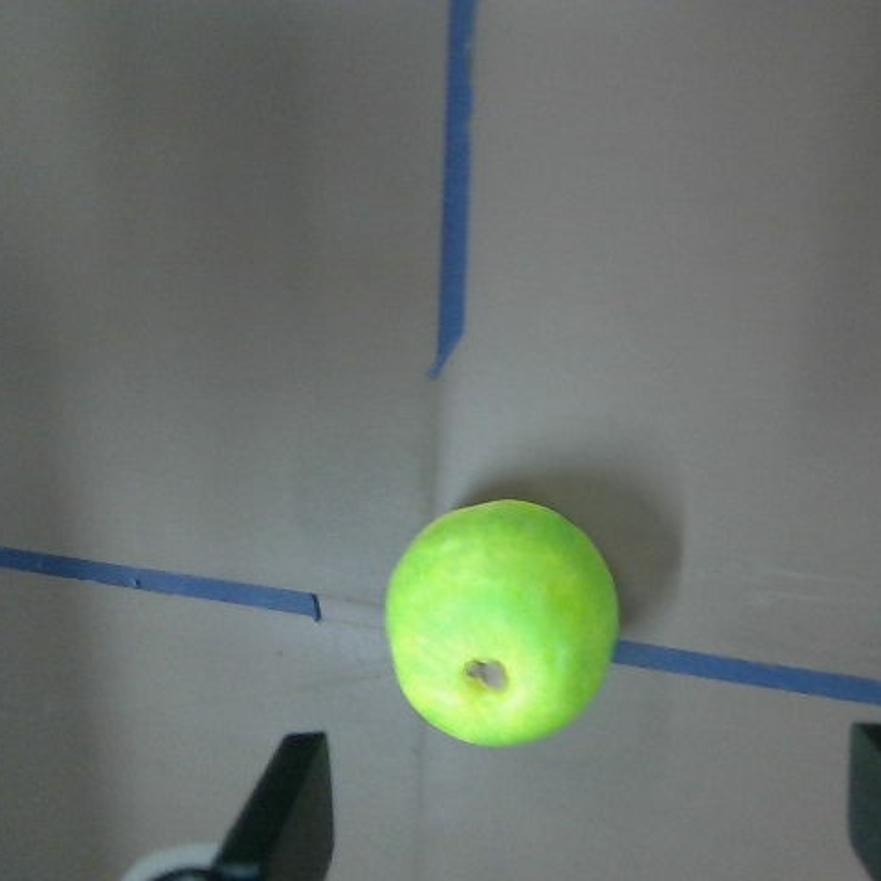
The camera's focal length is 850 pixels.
the green apple at (503,610) depth value - 275 mm.
the green apple at (503,610) side relative to gripper (left/right) - Left.
